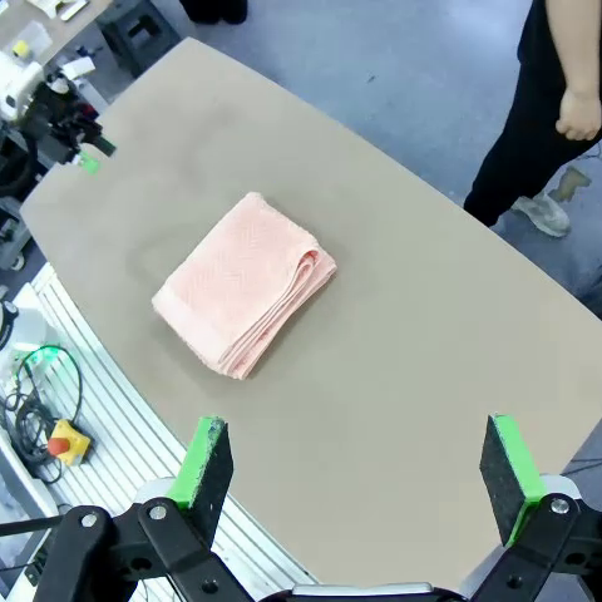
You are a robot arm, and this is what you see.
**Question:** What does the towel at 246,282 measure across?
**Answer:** 25 cm

